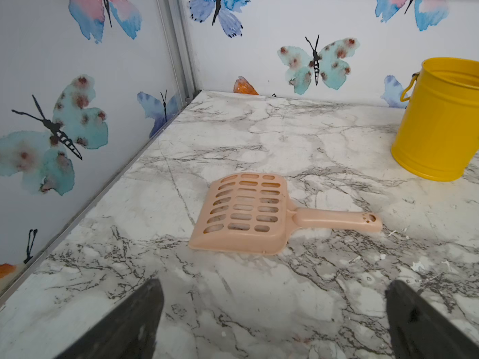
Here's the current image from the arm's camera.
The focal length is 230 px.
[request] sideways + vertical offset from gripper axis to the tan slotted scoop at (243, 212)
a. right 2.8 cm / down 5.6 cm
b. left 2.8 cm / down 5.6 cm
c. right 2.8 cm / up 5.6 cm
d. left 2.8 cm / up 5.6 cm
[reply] b.
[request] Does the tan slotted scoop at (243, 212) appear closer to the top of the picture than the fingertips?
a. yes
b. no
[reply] a.
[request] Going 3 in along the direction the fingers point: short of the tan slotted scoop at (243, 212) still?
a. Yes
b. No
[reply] a.
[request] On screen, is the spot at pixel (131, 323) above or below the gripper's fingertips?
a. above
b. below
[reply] b.
